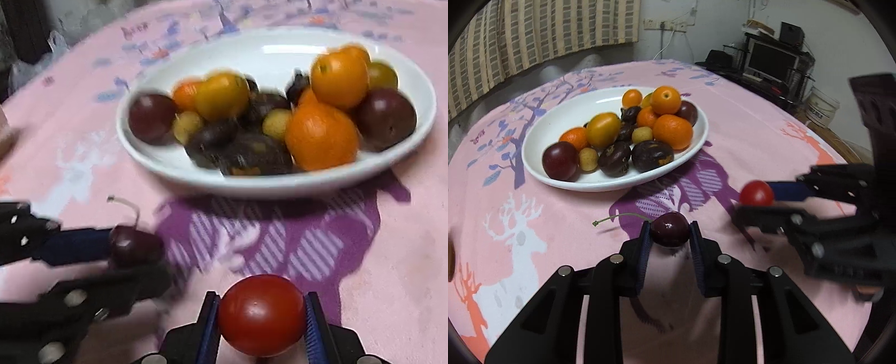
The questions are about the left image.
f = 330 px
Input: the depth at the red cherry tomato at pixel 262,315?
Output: 3.8 in
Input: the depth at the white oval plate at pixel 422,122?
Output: 7.3 in
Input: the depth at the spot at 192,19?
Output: 21.0 in
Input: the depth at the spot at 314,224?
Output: 7.0 in
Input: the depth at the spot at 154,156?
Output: 9.3 in
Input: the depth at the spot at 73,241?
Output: 5.8 in
